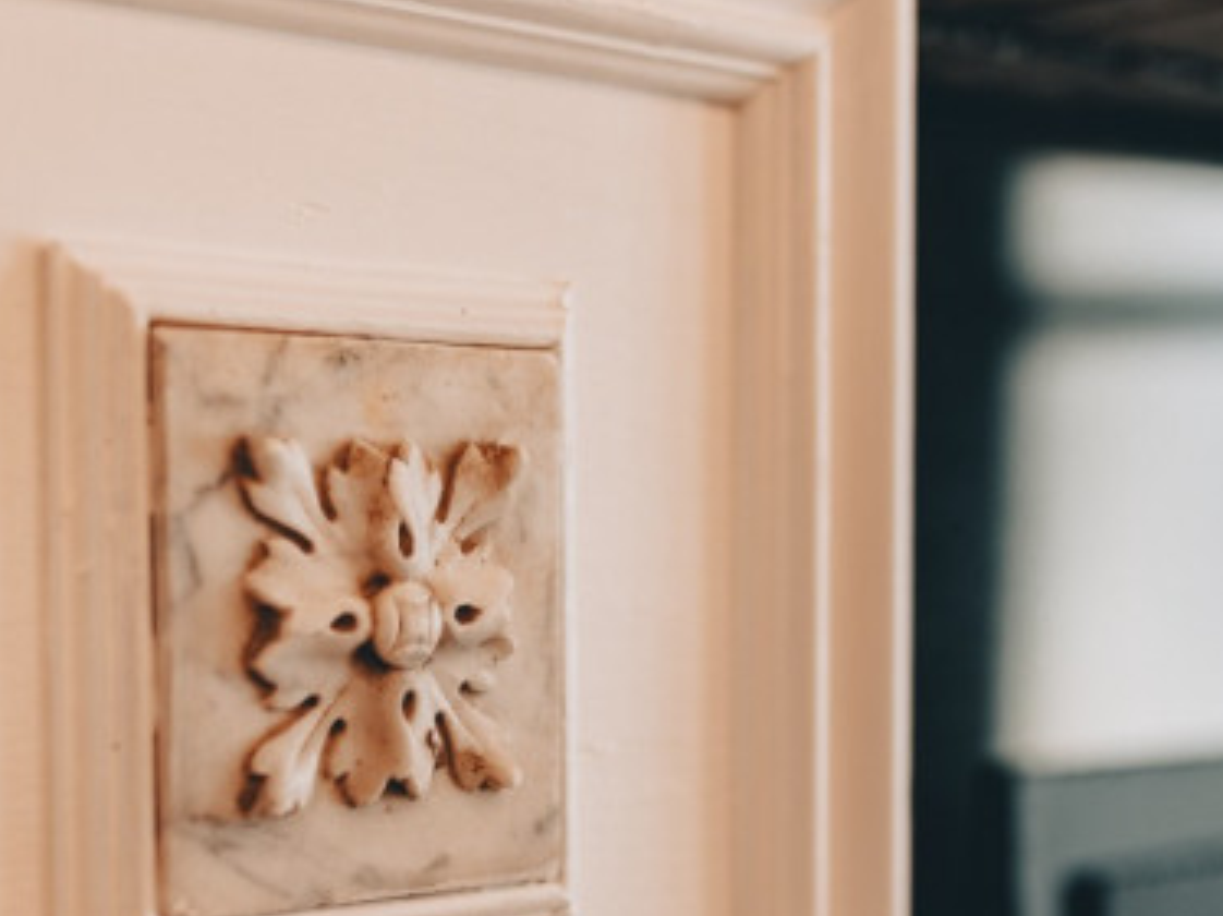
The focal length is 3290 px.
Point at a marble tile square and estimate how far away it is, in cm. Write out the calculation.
Position in the image: (354, 619)
Edges: (354, 338), (361, 901)
Size in the image = √((361 - 354)² + (901 - 338)²) = 563 px
Real size ≈ 9.7 cm
Distance = focal length · real size / size in the image = 3290 · 9.7 / 563 = 56.7 cm
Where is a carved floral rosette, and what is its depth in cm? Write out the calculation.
Position in the image: (377, 619)
Edges: (364, 803), (384, 443)
Size in the image = √((384 - 364)² + (803 - 443)²) = 361 px
Real size ≈ 6.2 cm
Distance = focal length · real size / size in the image = 3290 · 6.2 / 361 = 56.5 cm
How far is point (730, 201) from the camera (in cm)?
62.9
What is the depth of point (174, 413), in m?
0.551
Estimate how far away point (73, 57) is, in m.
0.544
